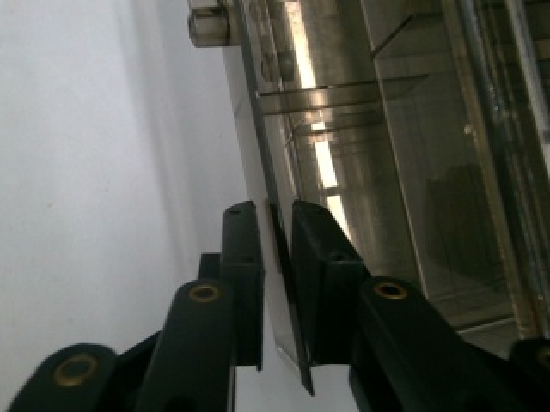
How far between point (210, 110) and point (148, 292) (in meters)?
0.081

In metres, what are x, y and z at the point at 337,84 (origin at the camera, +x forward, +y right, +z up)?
(0.164, 0.027, 0.052)

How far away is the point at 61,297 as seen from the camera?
140 millimetres

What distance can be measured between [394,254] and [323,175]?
0.047 m

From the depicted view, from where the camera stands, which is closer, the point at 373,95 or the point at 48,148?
the point at 48,148

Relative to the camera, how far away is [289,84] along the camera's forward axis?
0.519 ft

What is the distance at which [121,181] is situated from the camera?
0.487ft

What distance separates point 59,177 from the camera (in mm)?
143

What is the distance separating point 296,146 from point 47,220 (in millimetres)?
107

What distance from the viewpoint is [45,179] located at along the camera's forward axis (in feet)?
0.465

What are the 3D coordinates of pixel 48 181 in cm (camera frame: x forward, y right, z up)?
(14.2, -9.1, 1.0)

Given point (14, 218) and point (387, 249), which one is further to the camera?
point (387, 249)

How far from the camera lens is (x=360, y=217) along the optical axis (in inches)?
6.62

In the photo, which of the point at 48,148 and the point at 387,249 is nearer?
the point at 48,148

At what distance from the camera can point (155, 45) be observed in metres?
0.156

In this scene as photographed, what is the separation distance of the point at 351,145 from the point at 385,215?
35mm

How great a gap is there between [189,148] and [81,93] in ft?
0.164

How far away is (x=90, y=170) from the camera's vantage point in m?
0.146

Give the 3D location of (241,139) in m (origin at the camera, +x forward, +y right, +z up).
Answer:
(0.156, -0.014, 0.028)

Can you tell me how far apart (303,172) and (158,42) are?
0.276 feet

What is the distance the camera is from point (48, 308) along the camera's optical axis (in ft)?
0.454
